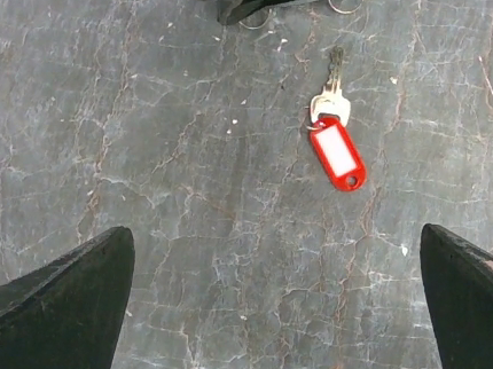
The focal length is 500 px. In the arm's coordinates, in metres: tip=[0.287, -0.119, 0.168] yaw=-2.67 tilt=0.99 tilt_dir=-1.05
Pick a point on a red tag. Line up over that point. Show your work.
Red tag: pixel (331, 143)
Where the gripper would land: (297, 232)
Gap right in the picture ≈ 0.022 m
Gap up in the picture ≈ 0.054 m
Picture right, in the arm's axes = (cos(yaw), sin(yaw)) = (cos(-2.67), sin(-2.67)) = (-0.891, -0.454)
Picture up, in the arm's axes = (-sin(yaw), cos(yaw)) = (0.454, -0.891)
Move = gap right × picture right + gap up × picture up = 0.022 × (-0.891, -0.454) + 0.054 × (0.454, -0.891) = (0.005, -0.058) m
Target = tip + move = (0.287, -0.119) + (0.005, -0.058) = (0.292, -0.177) m
Length of the move = √(0.005² + (-0.058)²) = 0.058 m
Lined up already (within 0.02 m)? 0.058 ≥ 0.02, so no
